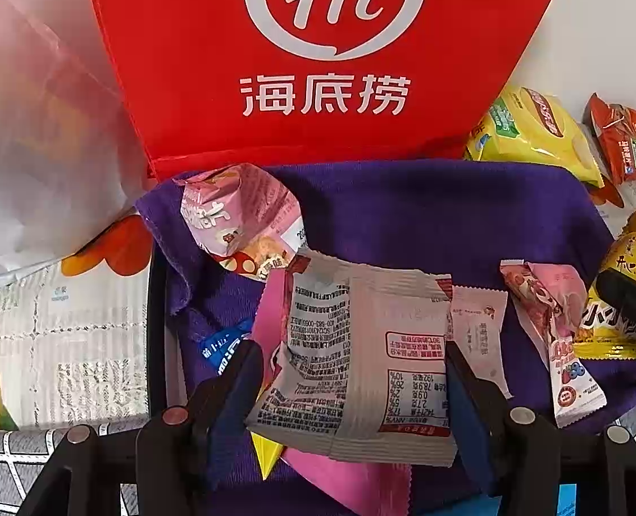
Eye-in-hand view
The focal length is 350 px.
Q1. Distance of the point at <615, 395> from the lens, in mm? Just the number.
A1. 158

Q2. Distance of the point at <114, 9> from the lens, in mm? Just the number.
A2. 106

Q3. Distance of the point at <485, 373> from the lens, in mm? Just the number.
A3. 173

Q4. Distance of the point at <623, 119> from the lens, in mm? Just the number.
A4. 293

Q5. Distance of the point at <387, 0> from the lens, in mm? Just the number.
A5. 128

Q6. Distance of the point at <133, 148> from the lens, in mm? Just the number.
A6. 218

